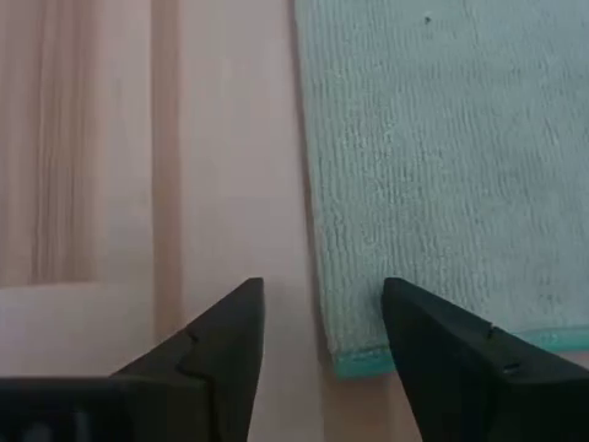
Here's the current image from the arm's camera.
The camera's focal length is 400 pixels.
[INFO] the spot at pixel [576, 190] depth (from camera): 0.131 m
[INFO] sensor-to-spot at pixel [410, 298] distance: 0.090 m
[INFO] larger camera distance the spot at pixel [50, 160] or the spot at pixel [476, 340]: the spot at pixel [50, 160]
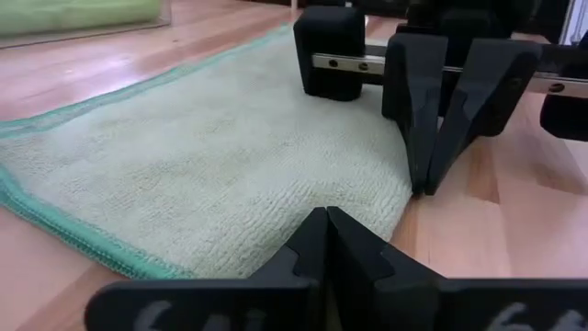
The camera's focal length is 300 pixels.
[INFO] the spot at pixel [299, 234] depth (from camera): 0.080 m
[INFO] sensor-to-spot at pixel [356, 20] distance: 0.190 m
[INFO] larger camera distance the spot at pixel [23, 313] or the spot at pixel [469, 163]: the spot at pixel [469, 163]
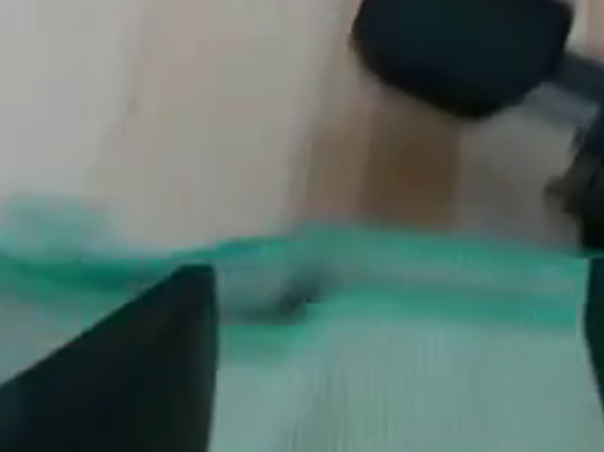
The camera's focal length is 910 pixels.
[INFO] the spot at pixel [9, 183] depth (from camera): 0.211 m
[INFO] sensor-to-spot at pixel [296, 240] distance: 0.217 m
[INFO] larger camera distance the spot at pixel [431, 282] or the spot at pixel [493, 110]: the spot at pixel [431, 282]
